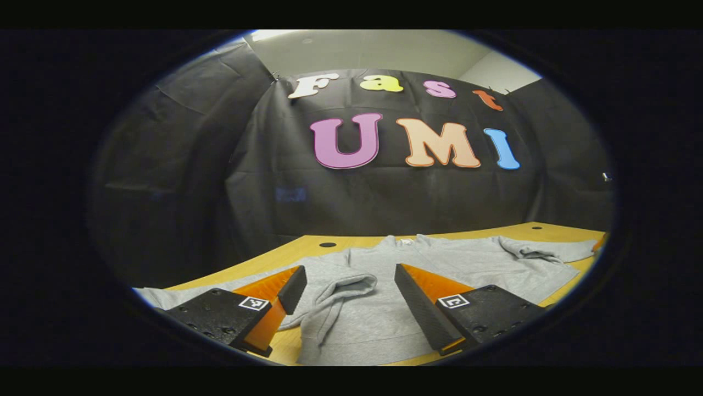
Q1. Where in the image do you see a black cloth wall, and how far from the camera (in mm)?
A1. (384, 198), 649 millimetres

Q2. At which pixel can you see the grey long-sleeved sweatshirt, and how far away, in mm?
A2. (439, 264), 305 millimetres

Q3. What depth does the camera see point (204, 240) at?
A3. ~512 millimetres.

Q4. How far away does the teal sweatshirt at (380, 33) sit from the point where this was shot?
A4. Not in this picture.

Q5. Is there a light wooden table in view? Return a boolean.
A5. True

